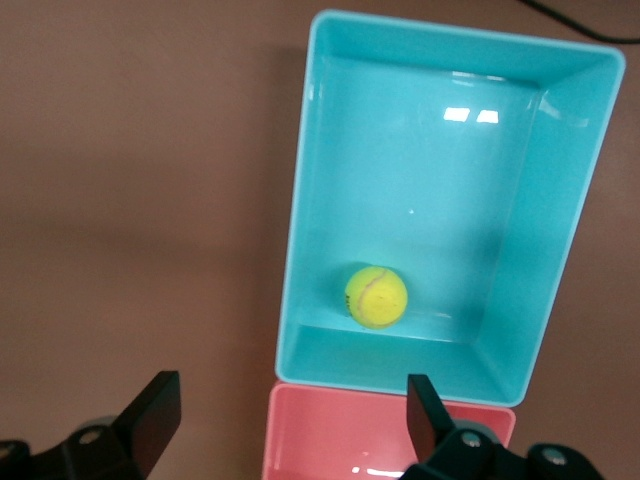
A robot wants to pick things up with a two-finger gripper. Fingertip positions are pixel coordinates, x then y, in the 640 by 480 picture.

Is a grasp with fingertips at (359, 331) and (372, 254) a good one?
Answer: Yes

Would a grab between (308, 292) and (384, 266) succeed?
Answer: No

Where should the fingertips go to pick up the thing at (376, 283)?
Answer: [[336, 305], [413, 283]]

